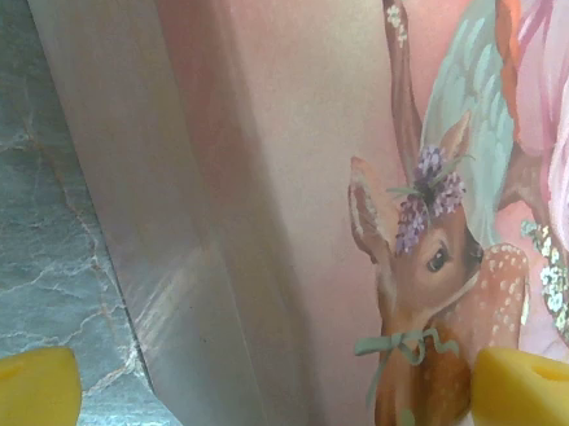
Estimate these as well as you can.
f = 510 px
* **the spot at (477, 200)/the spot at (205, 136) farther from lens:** the spot at (477, 200)
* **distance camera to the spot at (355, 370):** 74mm
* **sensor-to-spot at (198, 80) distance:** 62mm
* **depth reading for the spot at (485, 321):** 94mm
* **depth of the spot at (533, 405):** 75mm
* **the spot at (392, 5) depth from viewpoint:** 68mm
